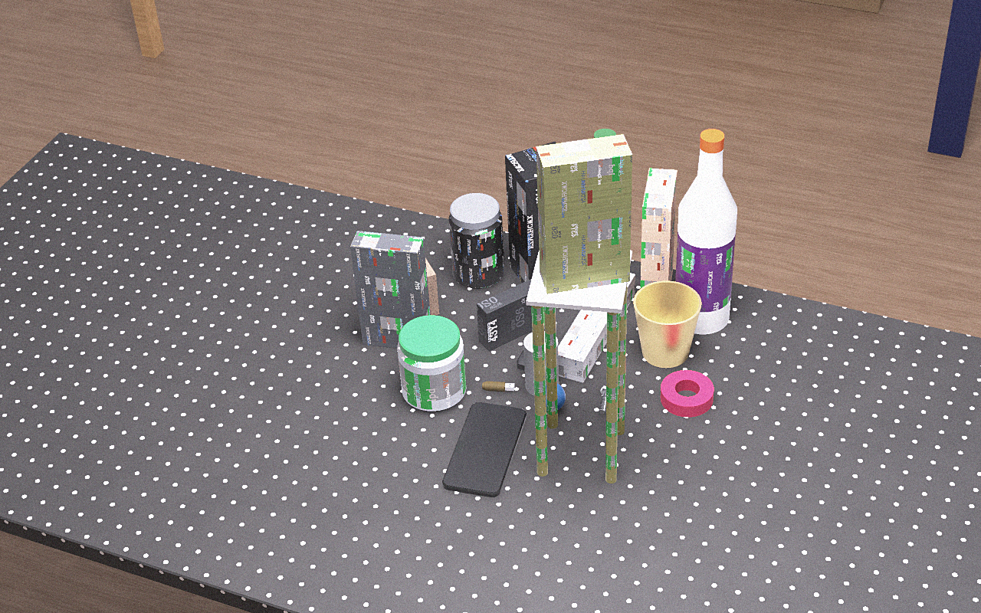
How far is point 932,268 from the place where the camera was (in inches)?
133.05

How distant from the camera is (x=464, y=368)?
79.67 inches

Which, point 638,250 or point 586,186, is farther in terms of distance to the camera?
point 638,250

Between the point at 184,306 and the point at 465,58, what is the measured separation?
2.05m

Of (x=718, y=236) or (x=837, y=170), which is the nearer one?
(x=718, y=236)

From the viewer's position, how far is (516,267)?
221.5 centimetres

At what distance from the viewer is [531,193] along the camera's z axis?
208.8 cm

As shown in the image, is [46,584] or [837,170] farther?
[837,170]

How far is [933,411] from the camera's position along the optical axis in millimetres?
1986

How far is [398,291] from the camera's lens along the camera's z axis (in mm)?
2051

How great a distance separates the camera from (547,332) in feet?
6.19

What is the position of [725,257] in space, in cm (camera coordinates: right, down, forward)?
(30.9, -6.4, 203.8)

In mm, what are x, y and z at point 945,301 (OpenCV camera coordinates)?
(967, -11, 3295)

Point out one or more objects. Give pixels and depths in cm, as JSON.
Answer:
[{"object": "cup", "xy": [666, 322], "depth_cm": 209.9}]

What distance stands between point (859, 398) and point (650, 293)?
0.998ft

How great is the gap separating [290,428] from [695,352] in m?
0.55

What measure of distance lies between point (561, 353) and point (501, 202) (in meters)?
1.62

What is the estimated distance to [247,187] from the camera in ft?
7.95
